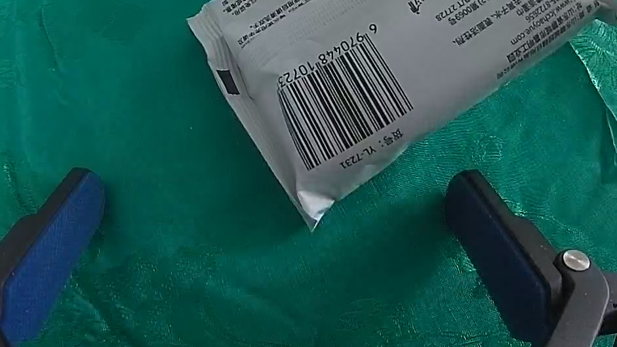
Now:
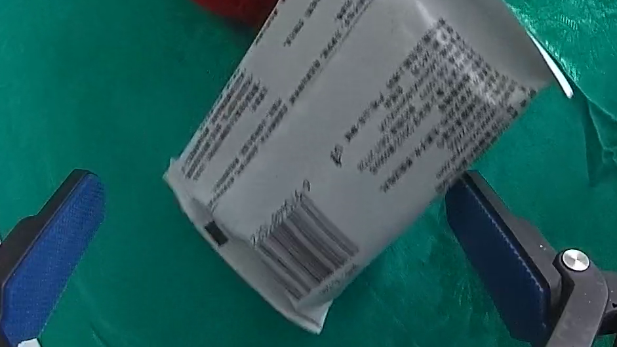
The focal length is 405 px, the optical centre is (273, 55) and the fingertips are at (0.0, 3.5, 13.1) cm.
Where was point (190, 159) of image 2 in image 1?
out of view
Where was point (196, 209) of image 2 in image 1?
[219, 50]
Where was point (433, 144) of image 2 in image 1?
[513, 11]
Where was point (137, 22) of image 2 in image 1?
out of view
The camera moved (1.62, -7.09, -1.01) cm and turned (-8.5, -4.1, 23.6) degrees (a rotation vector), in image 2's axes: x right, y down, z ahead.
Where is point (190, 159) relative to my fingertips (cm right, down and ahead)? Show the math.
In image 1: out of view, so can't triangulate
Depth: about 13.7 cm
Right of the camera = (x - centre x) * depth / focal length = (190 - 273) * 13.7 / 405 = -2.8 cm
Down from the camera = (y - centre y) * depth / focal length = (159 - 55) * 13.7 / 405 = 3.5 cm
Offset = (right, down, depth) - fingertips = (-2.8, 3.5, 13.7) - (0.0, 3.5, 13.1) = (-2.8, 0.0, 0.6) cm
Would closing now pinch that exact spot? maybe
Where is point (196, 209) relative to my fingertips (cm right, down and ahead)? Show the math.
In image 1: (219, 50)
Lens distortion: small
Without the rotation = (219, 50) rotated by (8.5, 4.1, -23.6) degrees = (237, 8)
Shift in y = 8 - 209 = -201 px
Pixels from centre = 8 - 55 = -47 px
Depth = (focal length * move down - pixels from centre * move ahead) / shift = (405 * (-7.09) - (-47) * (-1.01)) / (-201) = (-2871.45 - 47.47) / (-201) = -2918.92 / (-201) = 14.5 cm
Right of the camera: about -3.0 cm
Down from the camera: about 5.9 cm
Offset = (right, down, depth) - fingertips = (-3.0, 5.9, 14.5) - (0.0, 3.5, 13.1) = (-3.0, 2.4, 1.4) cm
Would closing now pinch that exact spot? no
